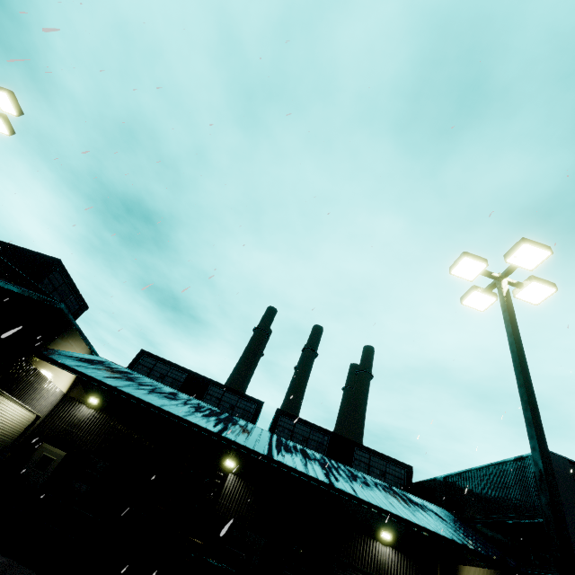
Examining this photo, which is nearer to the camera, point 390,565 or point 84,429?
point 390,565

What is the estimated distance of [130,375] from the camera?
17.6 m

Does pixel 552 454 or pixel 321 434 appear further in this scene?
pixel 321 434

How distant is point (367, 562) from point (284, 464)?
29.4 feet

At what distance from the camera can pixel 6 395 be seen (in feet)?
46.4

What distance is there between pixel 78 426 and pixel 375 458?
19.8 meters

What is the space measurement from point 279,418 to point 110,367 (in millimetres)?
12288

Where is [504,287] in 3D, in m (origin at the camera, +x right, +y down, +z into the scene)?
(5.57, -0.01, 7.38)

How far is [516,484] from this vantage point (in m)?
14.0

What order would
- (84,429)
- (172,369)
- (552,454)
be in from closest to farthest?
(552,454)
(84,429)
(172,369)

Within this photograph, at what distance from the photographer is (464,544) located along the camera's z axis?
37.6 feet

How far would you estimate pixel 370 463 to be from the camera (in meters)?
21.2

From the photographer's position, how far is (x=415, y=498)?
17062mm

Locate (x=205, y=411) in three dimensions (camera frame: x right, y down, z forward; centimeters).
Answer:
(-466, 700, 1628)

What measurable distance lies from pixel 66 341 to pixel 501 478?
24.6m

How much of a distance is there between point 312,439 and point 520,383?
18.7 meters

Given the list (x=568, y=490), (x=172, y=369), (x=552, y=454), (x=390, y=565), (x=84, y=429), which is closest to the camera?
(x=568, y=490)

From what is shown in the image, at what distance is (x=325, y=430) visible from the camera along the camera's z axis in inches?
863

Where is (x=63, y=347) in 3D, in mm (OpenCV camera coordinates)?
(-12621, 3364, 16188)

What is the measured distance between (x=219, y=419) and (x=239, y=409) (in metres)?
6.60

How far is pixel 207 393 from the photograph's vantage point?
73.3 feet

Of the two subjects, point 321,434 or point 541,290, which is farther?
point 321,434

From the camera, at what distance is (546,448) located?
15.8 feet
